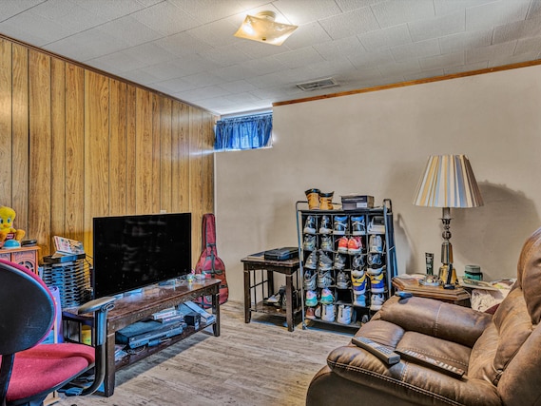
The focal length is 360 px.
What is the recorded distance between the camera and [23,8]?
2.13 m

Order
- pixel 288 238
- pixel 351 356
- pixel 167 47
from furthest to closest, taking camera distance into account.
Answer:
pixel 288 238, pixel 167 47, pixel 351 356

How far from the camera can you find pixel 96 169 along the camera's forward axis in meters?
3.13

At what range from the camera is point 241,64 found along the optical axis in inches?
121

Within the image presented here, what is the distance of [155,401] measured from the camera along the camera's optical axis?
2217 mm

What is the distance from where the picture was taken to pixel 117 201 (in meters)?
3.34

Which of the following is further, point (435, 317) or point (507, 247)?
point (507, 247)

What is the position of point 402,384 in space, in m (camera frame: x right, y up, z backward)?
(0.47, -0.64, -1.28)

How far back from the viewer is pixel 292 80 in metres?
3.49

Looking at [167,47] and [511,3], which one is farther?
[167,47]

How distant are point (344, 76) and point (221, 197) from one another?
2.12 meters

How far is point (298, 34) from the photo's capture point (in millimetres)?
2576

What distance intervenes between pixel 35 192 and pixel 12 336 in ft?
5.87

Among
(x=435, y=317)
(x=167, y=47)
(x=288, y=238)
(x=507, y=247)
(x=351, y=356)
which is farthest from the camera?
(x=288, y=238)

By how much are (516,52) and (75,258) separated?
3797 mm

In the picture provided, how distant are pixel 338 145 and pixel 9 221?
119 inches

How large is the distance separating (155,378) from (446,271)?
2314mm

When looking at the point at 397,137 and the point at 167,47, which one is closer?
the point at 167,47

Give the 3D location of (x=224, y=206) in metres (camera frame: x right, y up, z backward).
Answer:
(-0.59, -0.05, -4.56)

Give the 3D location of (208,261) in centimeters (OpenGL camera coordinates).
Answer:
(-75, -70, -426)

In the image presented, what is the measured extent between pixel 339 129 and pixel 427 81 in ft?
3.08

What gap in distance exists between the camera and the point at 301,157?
407cm

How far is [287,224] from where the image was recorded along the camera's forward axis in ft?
13.6
